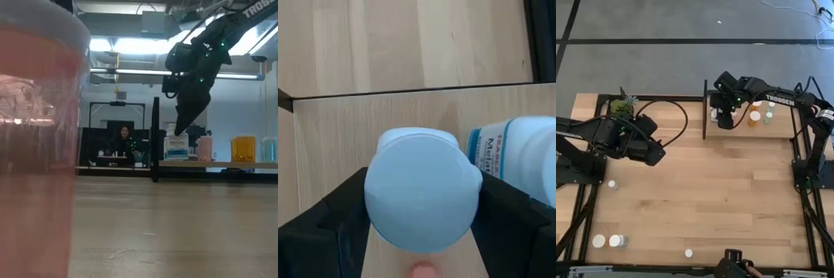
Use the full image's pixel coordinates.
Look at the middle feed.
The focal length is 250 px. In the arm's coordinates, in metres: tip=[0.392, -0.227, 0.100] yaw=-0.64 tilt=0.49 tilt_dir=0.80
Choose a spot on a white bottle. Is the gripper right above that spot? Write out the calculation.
White bottle: at (420, 196)
Where the gripper would land: (415, 179)
Gap right in the picture ≈ -0.003 m
Gap up in the picture ≈ -0.005 m
Picture right, in the arm's axes = (cos(yaw), sin(yaw)) = (cos(-0.64), sin(-0.64)) = (0.802, -0.597)
Picture up, in the arm's axes = (-sin(yaw), cos(yaw)) = (0.597, 0.802)
Move = gap right × picture right + gap up × picture up = -0.003 × (0.802, -0.597) + (-0.005) × (0.597, 0.802) = (-0.005, -0.002) m
New position = tip + move = (0.392, -0.227) + (-0.005, -0.002) = (0.387, -0.229) m
Length of the move = √((-0.005)² + (-0.002)²) = 0.005 m
Lined up (within 0.02 m)? 0.005 < 0.02, so yes
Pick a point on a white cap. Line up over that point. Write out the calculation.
White cap: at (378, 208)
Where the gripper would land: (415, 179)
Gap right in the picture ≈ -0.016 m
Gap up in the picture ≈ -0.008 m
Picture right, in the arm's axes = (cos(yaw), sin(yaw)) = (cos(-0.64), sin(-0.64)) = (0.802, -0.597)
Picture up, in the arm's axes = (-sin(yaw), cos(yaw)) = (0.597, 0.802)
Move = gap right × picture right + gap up × picture up = -0.016 × (0.802, -0.597) + (-0.008) × (0.597, 0.802) = (-0.018, 0.003) m
New position = tip + move = (0.392, -0.227) + (-0.018, 0.003) = (0.374, -0.224) m
Length of the move = √((-0.018)² + 0.003²) = 0.018 m
Already lined up (within 0.02 m)? 0.018 < 0.02, so yes
